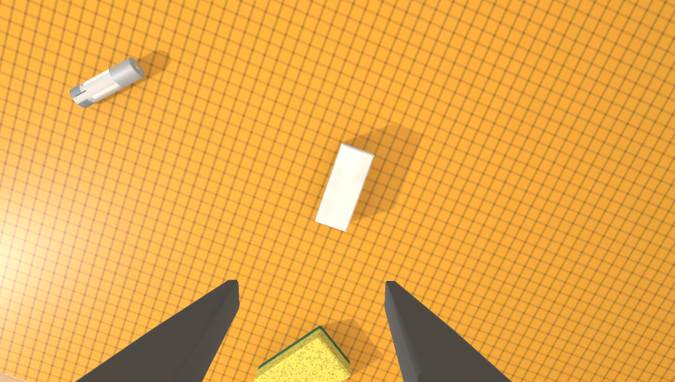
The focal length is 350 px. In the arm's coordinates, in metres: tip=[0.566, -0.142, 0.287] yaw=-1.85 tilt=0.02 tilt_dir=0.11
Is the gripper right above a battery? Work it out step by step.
Battery: pixel (107, 83)
Going straight down, the gripper lands at: (325, 202)
Error right in the picture ≈ -0.218 m
Error up in the picture ≈ 0.117 m
Picture right, in the arm's axes = (cos(yaw), sin(yaw)) = (cos(-1.85), sin(-1.85)) = (-0.276, -0.961)
Picture up, in the arm's axes = (-sin(yaw), cos(yaw)) = (0.961, -0.276)
Move = error right · picture right + error up · picture up = -0.218 · (-0.276, -0.961) + 0.117 · (0.961, -0.276) = (0.173, 0.177) m
Goal = tip + move = (0.566, -0.142) + (0.173, 0.177) = (0.739, 0.035) m
Distance to move = √(0.173² + 0.177²) = 0.248 m
Lined up (within 0.02 m)? 0.248 ≥ 0.02, so no
